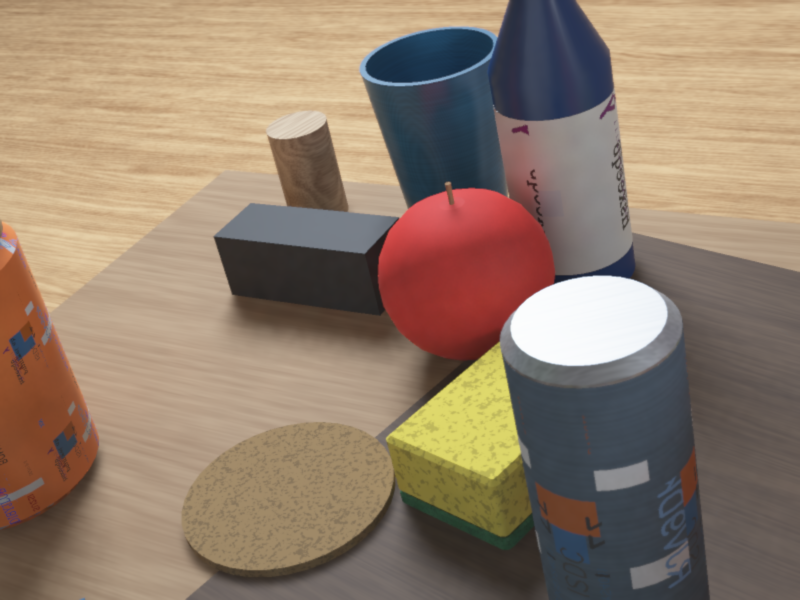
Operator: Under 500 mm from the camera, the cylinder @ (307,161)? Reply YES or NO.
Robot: NO
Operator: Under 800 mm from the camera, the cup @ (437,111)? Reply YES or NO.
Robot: YES
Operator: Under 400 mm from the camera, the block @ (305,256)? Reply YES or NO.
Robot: NO
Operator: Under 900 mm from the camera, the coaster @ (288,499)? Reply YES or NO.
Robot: YES
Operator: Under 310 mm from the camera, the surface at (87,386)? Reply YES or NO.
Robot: NO
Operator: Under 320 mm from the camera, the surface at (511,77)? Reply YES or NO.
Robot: NO
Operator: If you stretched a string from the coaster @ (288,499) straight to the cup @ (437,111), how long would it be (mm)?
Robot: approximately 210 mm
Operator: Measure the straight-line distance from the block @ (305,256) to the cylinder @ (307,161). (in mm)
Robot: approximately 88 mm
